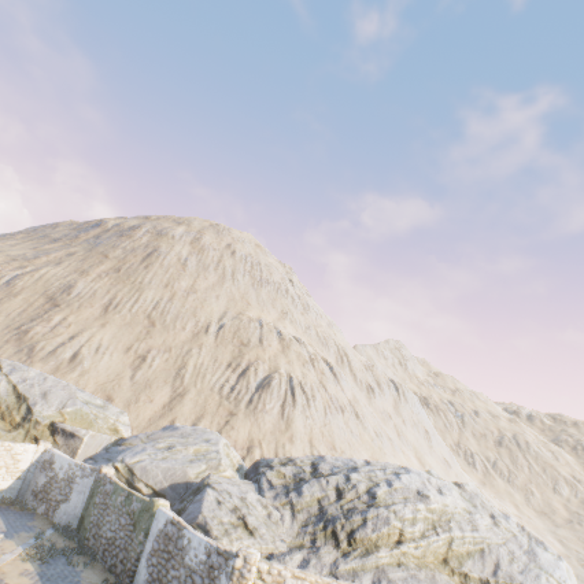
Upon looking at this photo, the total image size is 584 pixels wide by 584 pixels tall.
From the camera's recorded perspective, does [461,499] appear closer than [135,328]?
Yes

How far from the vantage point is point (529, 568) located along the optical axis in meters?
20.7

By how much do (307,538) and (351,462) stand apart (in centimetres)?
873

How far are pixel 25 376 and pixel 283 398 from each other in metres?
29.4

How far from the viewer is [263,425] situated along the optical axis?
50.2m

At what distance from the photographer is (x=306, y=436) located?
168 ft

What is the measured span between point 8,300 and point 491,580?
2504 inches

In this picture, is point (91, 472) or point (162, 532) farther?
point (91, 472)

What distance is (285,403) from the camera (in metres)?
53.9

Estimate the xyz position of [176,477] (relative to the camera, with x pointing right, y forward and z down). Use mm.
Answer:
(-6088, 24264, 9932)

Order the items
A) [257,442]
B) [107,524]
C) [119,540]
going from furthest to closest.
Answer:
[257,442], [107,524], [119,540]

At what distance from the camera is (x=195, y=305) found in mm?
72042

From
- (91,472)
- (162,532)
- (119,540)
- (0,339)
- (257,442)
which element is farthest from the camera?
(0,339)

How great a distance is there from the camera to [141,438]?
31.0m

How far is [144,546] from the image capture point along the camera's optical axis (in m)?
18.1

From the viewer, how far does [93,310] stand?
62.7m

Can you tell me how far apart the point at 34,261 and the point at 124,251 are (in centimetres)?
1362

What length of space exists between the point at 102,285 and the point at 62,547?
53.2m

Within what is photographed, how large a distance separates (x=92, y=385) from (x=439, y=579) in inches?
1649

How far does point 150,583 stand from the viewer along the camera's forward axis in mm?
16967

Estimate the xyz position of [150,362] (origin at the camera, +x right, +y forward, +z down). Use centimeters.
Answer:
(-1743, 5619, 880)

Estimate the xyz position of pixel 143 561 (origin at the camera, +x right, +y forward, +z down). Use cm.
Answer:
(-569, 1780, 1045)

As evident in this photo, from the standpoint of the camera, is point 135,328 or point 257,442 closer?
point 257,442
